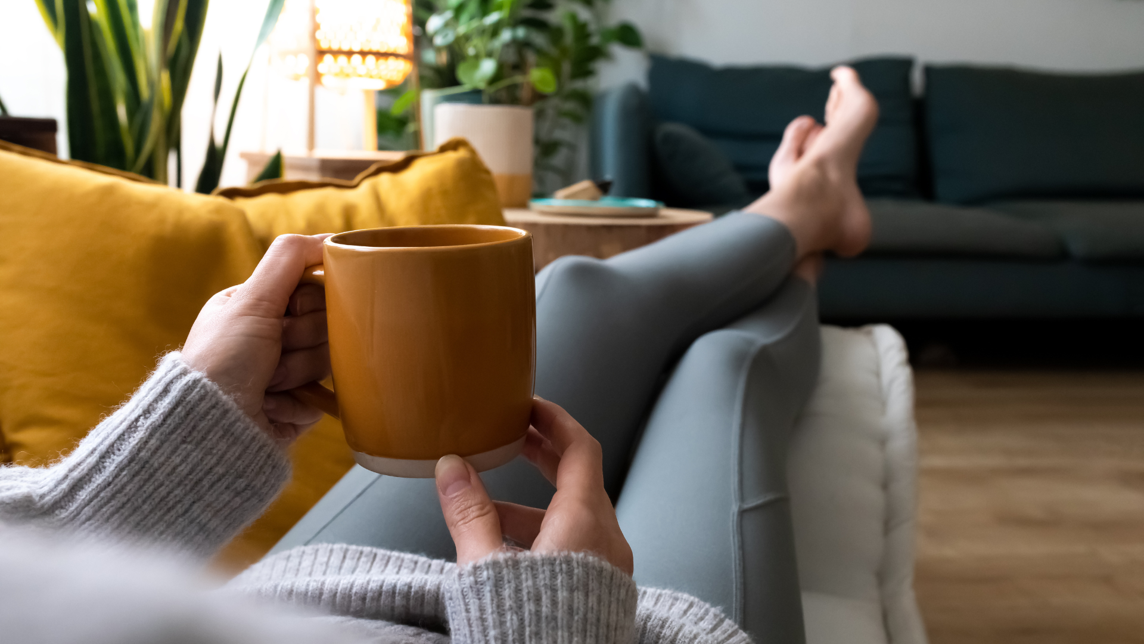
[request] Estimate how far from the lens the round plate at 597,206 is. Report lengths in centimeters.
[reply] around 147 cm
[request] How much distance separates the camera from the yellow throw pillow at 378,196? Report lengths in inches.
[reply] around 39 in
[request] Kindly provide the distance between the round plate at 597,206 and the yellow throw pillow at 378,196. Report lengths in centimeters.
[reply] around 52 cm
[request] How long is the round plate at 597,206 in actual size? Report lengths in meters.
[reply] around 0.20 m
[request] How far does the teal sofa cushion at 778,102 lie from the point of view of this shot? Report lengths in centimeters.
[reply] around 281 cm
